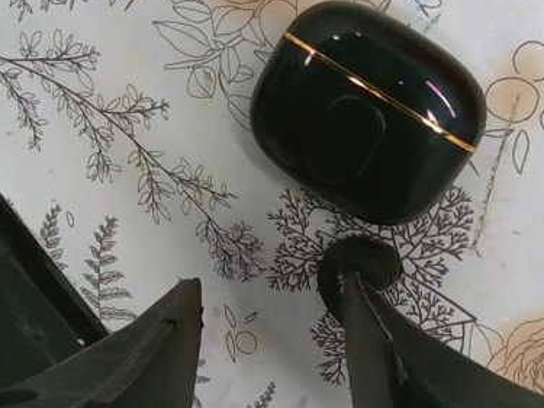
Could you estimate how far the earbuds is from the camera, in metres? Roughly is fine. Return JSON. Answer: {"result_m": 0.16}
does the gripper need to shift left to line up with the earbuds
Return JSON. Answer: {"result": false}
